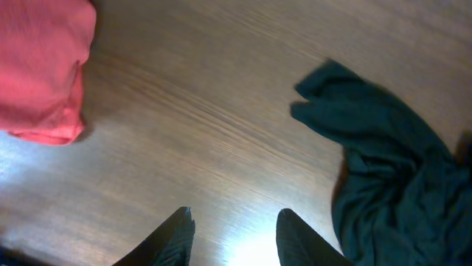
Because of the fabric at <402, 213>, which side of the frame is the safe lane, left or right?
Left
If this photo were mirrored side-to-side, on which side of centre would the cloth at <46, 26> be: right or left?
Right
